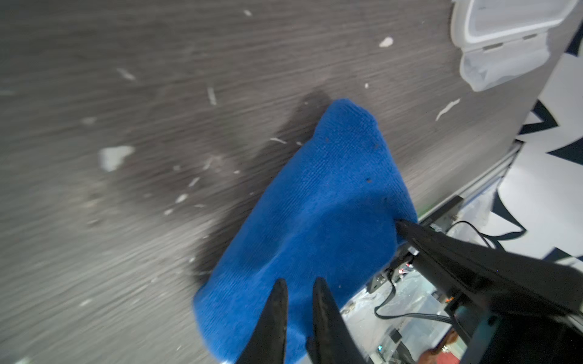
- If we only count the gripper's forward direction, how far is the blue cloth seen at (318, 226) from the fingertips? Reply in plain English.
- Something like 3.1 centimeters.
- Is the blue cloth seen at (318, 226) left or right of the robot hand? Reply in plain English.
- The answer is right.
